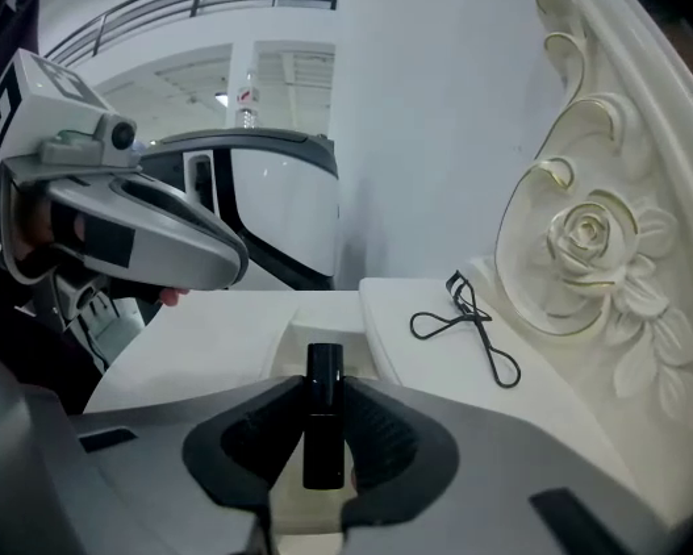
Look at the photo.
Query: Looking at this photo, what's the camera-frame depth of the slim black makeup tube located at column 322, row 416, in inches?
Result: 4
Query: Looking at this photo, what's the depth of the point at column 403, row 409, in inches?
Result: 3
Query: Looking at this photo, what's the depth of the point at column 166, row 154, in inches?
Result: 11
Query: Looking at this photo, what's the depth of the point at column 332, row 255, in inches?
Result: 24
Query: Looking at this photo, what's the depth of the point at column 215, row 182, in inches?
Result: 14
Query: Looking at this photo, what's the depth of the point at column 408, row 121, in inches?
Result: 15
